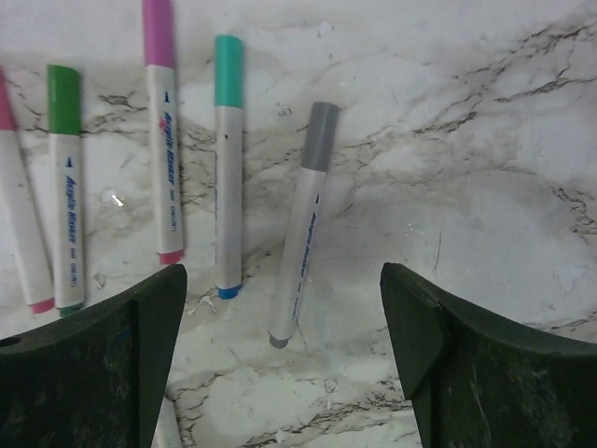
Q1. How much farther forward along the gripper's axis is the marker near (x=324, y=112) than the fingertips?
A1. 66 mm

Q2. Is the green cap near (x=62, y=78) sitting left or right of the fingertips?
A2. left

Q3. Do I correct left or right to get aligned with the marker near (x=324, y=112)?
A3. right

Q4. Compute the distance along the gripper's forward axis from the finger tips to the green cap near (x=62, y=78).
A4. 77 mm

